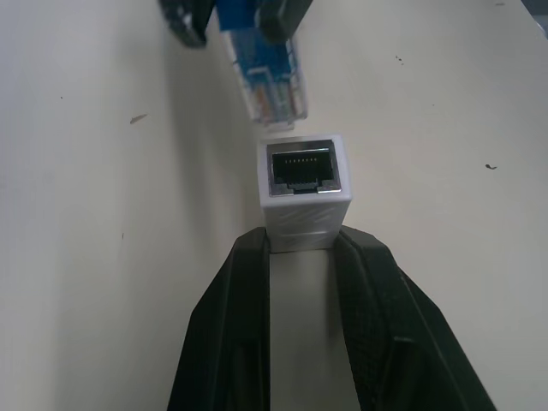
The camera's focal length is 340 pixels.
The z-distance from the camera to the white coupler at (304, 191) is 7.8 centimetres.
In this image, the depth of pixel (319, 253) is roughly 9.9 centimetres.
From where the picture was taken, pixel (106, 367) is about 9.0 centimetres away.
The range from the camera to pixel (63, 327) is 9.4 centimetres.
Checking pixel (133, 91) against pixel (138, 345), the farther from the camera turns out to be pixel (133, 91).
